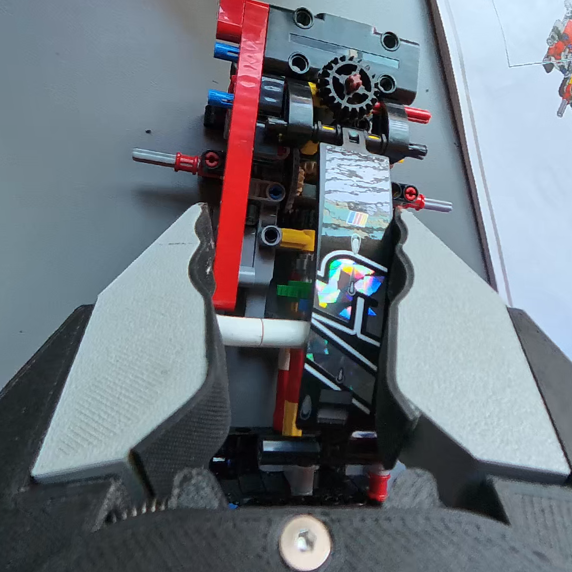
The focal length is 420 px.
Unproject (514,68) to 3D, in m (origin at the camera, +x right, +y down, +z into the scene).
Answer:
(0.121, -0.115, 0.208)

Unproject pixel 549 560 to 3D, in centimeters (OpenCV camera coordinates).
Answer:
(3.0, 3.1, 5.0)

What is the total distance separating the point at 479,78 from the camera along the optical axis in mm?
203

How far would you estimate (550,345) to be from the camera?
0.082m

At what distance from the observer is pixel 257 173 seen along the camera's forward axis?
0.509 ft

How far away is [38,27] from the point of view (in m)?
0.157

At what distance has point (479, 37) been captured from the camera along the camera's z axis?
20.1 centimetres

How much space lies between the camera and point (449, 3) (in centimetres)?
19.7

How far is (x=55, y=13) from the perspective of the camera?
158mm

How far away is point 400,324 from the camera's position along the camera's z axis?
0.087 m

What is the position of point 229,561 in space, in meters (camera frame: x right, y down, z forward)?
(-0.006, 0.031, 0.051)

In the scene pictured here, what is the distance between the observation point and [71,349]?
0.083 meters
